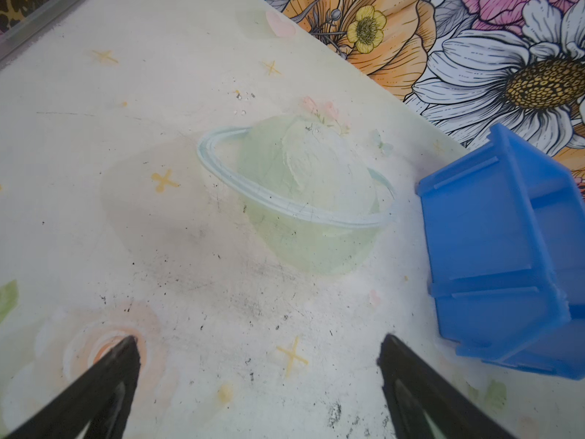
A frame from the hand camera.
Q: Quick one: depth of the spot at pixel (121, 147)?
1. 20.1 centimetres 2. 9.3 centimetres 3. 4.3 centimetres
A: 1. 20.1 centimetres
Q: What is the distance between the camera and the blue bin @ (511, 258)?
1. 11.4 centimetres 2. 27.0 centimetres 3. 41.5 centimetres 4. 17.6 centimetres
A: 2. 27.0 centimetres
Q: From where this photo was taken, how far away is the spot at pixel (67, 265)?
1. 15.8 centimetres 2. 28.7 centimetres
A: 1. 15.8 centimetres
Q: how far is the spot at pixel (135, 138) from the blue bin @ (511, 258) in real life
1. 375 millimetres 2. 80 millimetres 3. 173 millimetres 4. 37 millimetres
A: 1. 375 millimetres
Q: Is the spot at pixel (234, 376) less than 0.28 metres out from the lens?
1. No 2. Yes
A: 2. Yes
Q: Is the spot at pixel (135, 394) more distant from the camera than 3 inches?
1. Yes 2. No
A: 1. Yes
